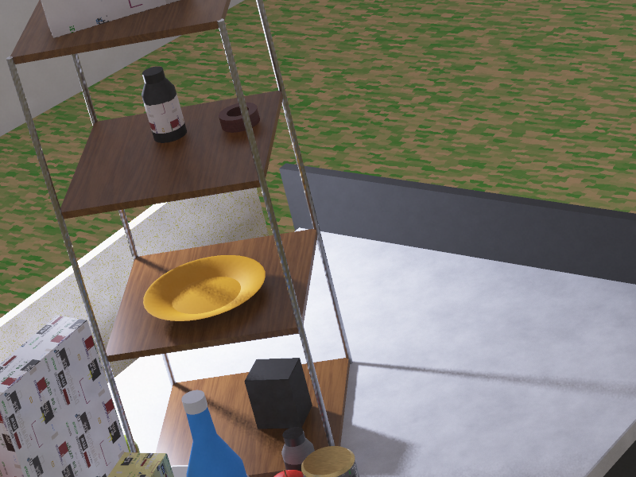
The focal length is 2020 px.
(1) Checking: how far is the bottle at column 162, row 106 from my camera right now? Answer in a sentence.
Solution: The bottle at column 162, row 106 lies at roughly 2.82 m from the camera.
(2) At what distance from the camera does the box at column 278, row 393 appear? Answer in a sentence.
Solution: In this image, the depth of the box at column 278, row 393 is roughly 2.97 m.
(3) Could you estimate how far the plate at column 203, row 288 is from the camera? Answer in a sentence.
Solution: The depth of the plate at column 203, row 288 is 2.93 m.
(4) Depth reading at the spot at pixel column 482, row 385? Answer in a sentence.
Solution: The distance between the lens and the spot at pixel column 482, row 385 is 3.00 m.
